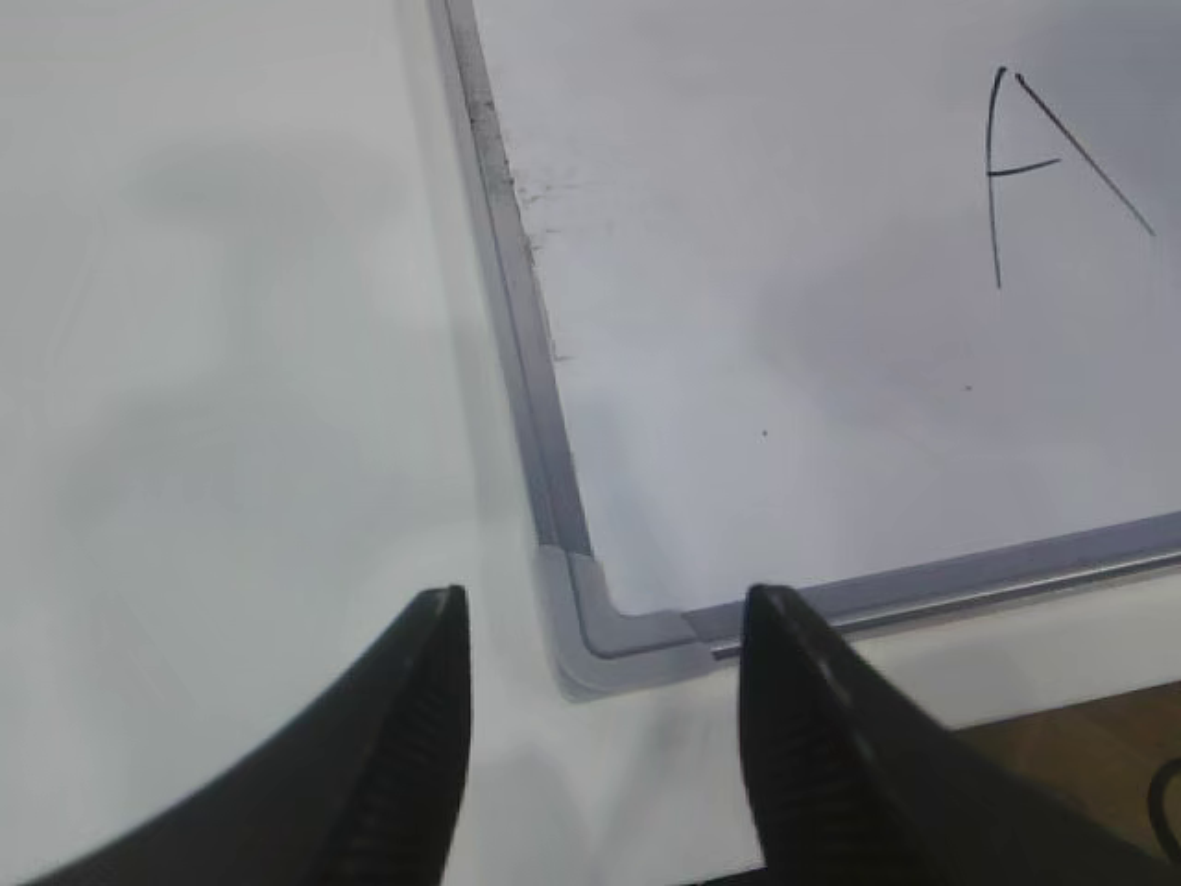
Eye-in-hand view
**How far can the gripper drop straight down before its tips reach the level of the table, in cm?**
Around 17.3 cm.

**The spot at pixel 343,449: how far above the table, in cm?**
Around 0.0 cm.

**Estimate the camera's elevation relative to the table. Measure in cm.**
Around 29.7 cm.

